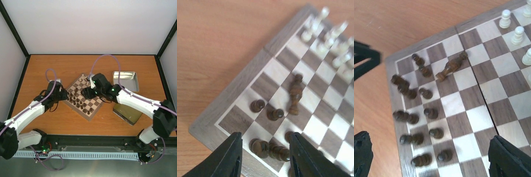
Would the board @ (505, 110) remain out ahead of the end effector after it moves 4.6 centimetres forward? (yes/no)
yes
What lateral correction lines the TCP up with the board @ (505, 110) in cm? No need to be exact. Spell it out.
ten centimetres to the right
